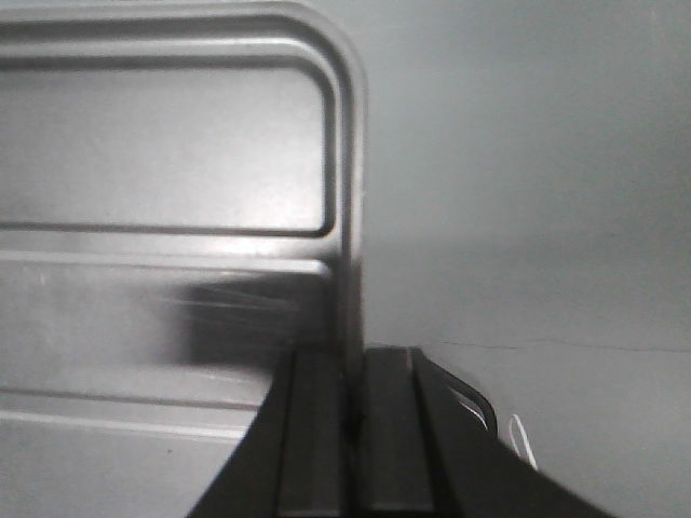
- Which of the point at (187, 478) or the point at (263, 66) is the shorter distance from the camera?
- the point at (263, 66)
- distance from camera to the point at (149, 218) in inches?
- 5.1 inches
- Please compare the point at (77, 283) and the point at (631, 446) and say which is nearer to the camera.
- the point at (77, 283)
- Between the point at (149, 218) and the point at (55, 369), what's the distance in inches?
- 1.9 inches
